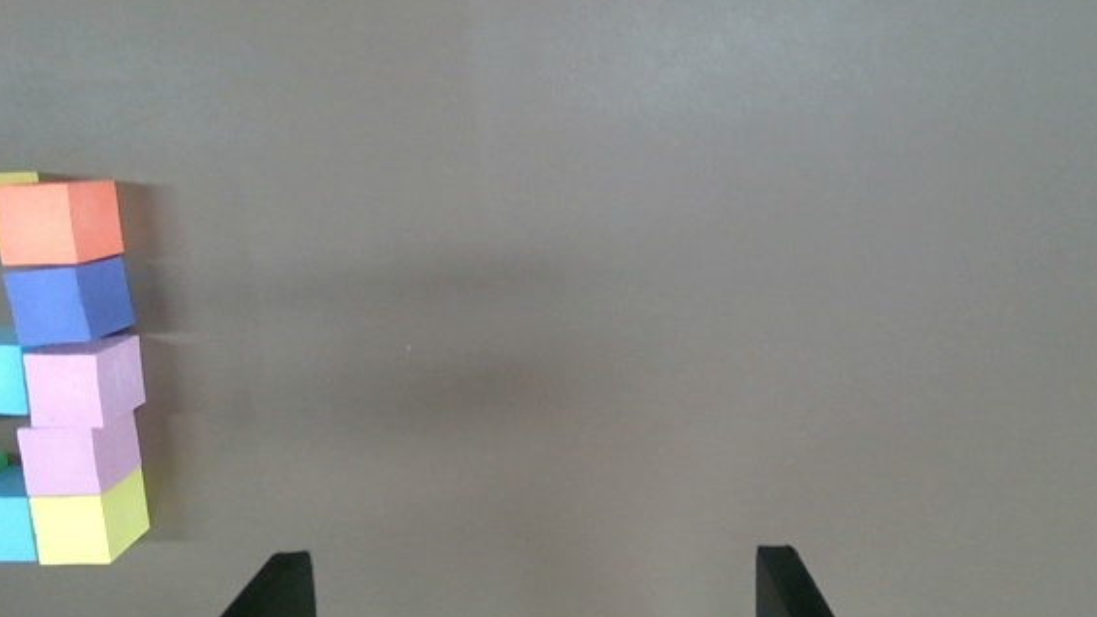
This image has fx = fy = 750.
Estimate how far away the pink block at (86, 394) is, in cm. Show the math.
True span: about 6.6 cm
Opposite edges: (80, 345), (90, 426)
Span in pixels = sqrt((90 - 80)^2 + (426 - 345)^2) = 82 px
Distance = focal length * true span / span in pixels = 750 * 6.6 / 82 = 60.4 cm
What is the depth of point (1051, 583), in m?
0.695
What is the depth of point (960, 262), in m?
0.636
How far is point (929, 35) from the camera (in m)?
0.599
